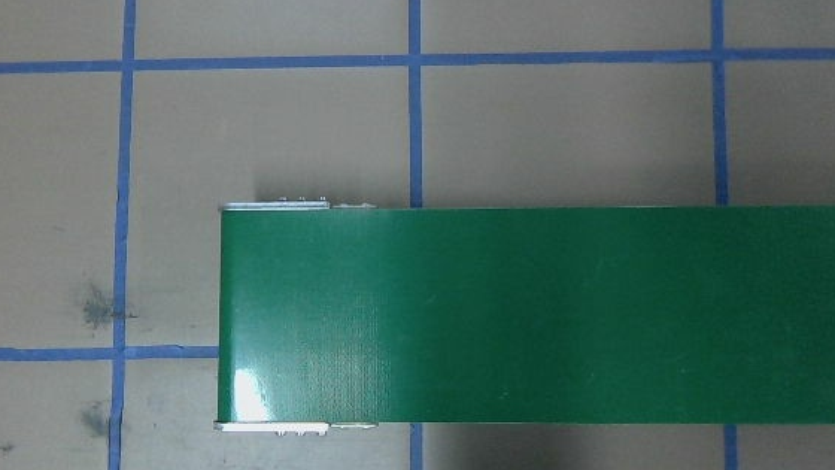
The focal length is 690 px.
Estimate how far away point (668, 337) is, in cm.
47.6
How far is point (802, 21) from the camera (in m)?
0.564
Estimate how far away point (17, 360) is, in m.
0.569
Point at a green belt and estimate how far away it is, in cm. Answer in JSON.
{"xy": [626, 315], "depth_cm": 47.9}
